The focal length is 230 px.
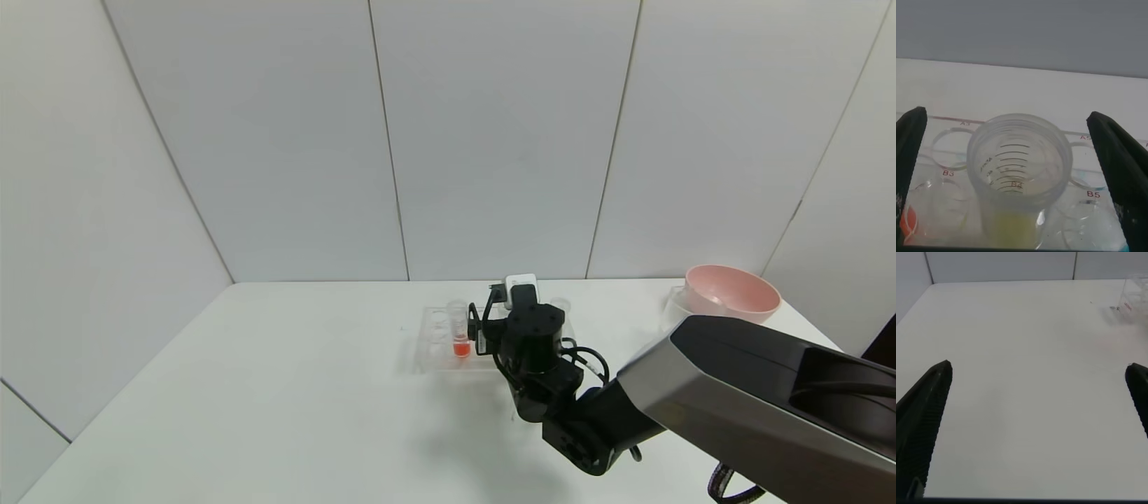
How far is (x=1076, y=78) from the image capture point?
0.307 metres

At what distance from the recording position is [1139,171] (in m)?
0.090

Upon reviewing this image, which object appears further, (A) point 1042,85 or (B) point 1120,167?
(A) point 1042,85

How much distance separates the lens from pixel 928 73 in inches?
11.57

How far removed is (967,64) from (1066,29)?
13.5cm

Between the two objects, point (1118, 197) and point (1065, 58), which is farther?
point (1065, 58)

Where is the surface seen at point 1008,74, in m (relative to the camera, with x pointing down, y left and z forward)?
(-0.068, 0.019, 0.304)

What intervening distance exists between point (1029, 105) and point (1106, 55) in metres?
0.122

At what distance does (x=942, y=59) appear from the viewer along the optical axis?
0.312m

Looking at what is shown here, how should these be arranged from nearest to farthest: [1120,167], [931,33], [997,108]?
1. [1120,167]
2. [997,108]
3. [931,33]

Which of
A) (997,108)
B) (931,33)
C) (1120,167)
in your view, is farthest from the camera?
(931,33)

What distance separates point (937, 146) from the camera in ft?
0.703

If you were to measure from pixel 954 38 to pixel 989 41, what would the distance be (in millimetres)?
47

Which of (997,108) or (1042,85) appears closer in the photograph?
(997,108)

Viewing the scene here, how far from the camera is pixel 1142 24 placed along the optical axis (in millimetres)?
273

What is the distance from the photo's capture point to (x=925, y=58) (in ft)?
1.024

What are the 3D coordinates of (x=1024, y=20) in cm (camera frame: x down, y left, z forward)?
(-12.5, -0.2, 27.2)

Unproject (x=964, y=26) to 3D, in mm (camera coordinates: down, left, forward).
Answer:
(-126, 72, 279)

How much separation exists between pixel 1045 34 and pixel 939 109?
15.7 centimetres

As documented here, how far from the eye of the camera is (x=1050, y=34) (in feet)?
0.933

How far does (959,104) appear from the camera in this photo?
0.259m

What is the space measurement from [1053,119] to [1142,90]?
12.5cm

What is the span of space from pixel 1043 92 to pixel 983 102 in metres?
0.073
